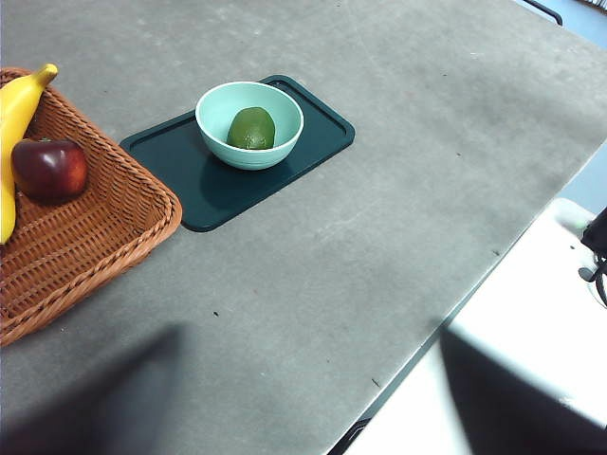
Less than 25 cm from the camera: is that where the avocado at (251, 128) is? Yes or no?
no
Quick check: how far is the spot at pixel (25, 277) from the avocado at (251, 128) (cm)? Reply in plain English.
Best guess: 27.2 cm.
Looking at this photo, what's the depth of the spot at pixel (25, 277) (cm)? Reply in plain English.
Depth: 39.3 cm.
